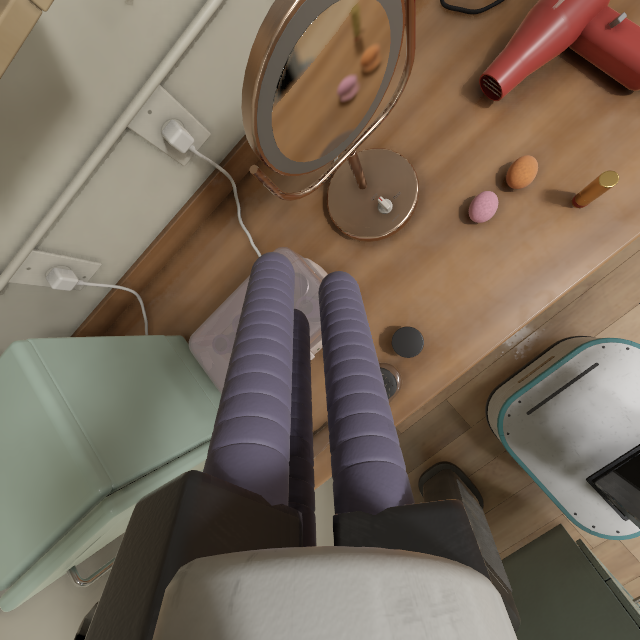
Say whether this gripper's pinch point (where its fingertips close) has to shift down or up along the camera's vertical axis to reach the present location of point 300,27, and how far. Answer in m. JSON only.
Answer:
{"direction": "up", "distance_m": 0.210}

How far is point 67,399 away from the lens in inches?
14.98

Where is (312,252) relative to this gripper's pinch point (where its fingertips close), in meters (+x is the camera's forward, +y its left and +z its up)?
(0.447, 0.005, 0.109)

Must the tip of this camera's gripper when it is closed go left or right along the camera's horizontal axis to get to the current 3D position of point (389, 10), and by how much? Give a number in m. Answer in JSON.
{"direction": "right", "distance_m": 0.071}

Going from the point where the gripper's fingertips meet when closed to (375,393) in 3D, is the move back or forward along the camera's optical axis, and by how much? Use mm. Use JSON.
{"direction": "back", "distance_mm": 57}

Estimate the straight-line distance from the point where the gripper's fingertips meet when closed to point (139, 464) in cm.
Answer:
38.1

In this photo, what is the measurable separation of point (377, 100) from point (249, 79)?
0.589ft

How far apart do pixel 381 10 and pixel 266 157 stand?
15.8 centimetres

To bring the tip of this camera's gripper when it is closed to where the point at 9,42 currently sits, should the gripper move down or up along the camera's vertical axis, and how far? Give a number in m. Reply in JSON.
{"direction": "up", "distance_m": 0.181}

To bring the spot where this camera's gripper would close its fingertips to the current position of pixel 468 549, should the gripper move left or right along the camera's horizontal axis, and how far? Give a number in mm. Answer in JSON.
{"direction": "right", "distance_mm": 33}

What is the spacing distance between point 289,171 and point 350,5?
5.96 inches

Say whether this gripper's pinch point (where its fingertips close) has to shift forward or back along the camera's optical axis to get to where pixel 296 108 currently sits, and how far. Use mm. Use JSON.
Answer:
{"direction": "forward", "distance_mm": 164}

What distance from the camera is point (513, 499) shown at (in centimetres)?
123.6

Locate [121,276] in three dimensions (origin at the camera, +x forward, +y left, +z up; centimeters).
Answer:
(63.8, 39.5, 8.7)

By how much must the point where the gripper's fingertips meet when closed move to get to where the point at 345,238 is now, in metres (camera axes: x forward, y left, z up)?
(0.429, -0.054, 0.131)

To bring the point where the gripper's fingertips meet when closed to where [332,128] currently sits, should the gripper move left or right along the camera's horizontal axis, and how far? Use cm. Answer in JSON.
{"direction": "right", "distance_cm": 2.2}

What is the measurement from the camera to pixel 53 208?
0.442 m

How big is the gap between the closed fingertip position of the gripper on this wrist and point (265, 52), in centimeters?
22.0

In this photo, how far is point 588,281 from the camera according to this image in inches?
46.60

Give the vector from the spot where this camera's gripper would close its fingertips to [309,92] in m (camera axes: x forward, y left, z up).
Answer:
(0.159, 0.002, 0.198)
